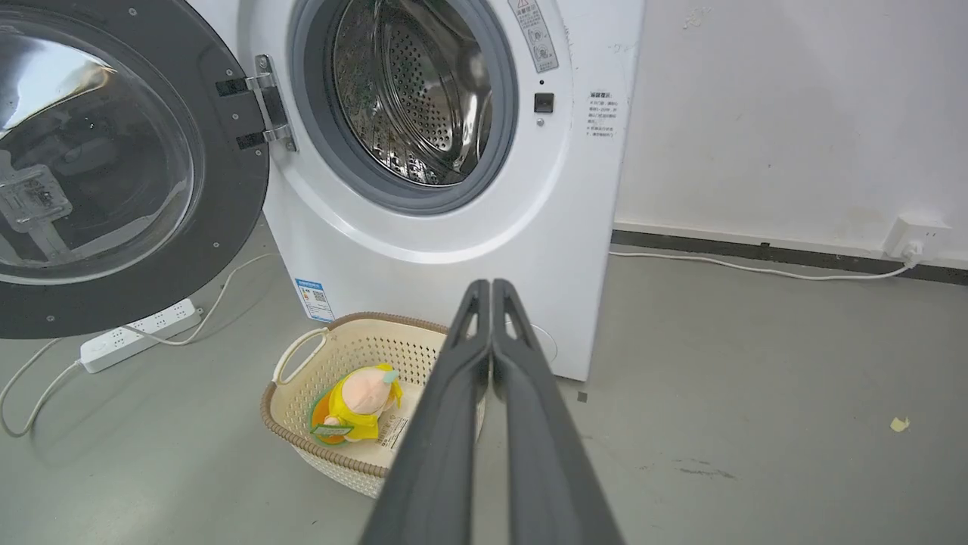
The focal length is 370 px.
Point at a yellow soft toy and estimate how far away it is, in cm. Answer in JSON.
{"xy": [351, 406], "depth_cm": 51.9}
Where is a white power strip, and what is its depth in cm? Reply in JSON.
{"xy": [112, 347], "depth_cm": 79.5}
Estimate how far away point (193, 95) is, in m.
0.47
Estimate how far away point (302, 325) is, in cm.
86.3
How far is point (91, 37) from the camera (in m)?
0.37
